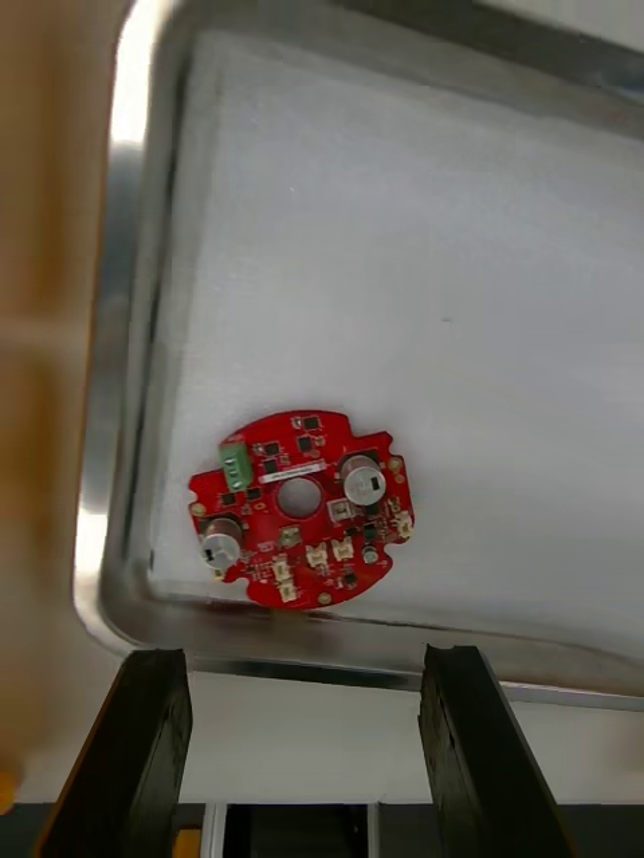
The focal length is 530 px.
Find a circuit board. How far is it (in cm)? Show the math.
Position in the image: (302, 510)
Opposite edges: (195, 528), (408, 492)
Span in the image = √((408 − 195)² + (528 − 492)²) = 216 px
Real span ≈ 9.1 cm
Depth = focal length × real span ÷ span in the image = 530 × 9.1 ÷ 216 = 22.3 cm
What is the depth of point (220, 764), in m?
0.30
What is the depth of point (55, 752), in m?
0.28
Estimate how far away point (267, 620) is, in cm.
24.6
